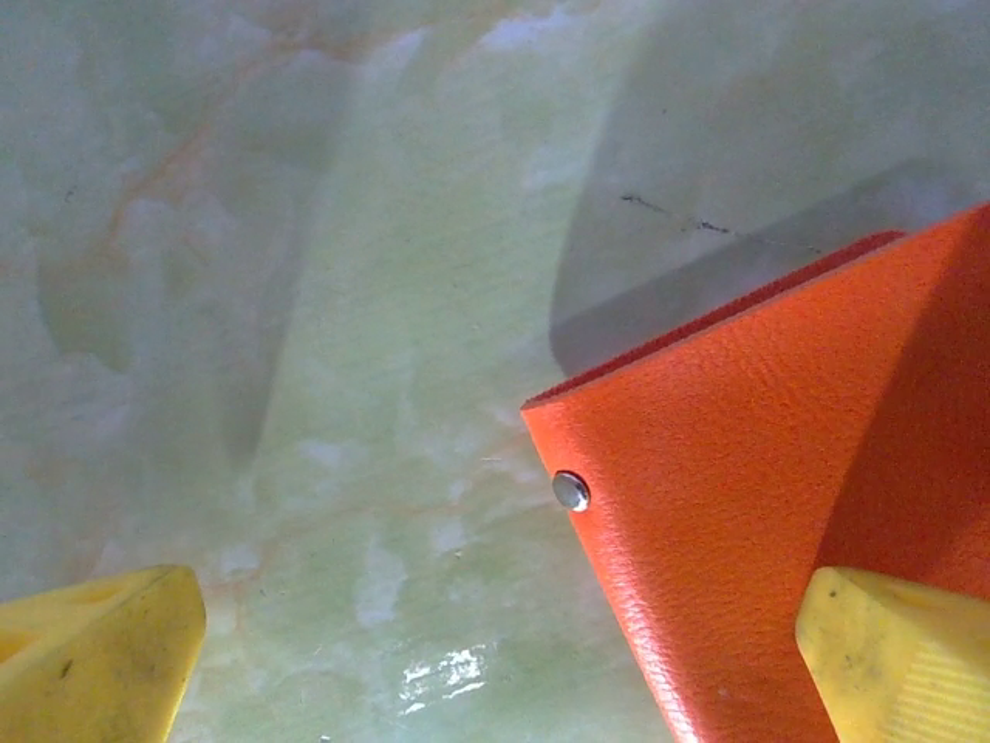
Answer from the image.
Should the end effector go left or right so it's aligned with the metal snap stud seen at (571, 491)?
right
